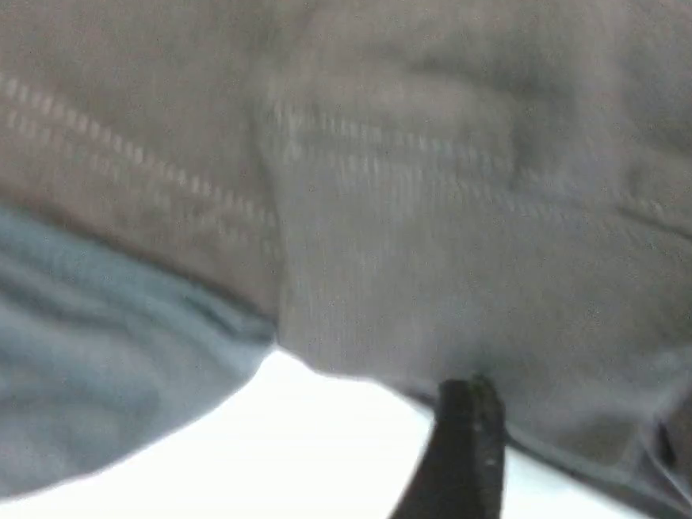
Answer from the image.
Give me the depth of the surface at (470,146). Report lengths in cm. 13.6 centimeters
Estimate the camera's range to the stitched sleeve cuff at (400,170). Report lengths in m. 0.141 meters
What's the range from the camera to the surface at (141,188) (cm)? 15.6 centimeters
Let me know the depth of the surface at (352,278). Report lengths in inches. 6.0 inches
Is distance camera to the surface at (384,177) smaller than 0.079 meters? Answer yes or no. No
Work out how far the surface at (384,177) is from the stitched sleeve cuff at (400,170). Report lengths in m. 0.004 meters
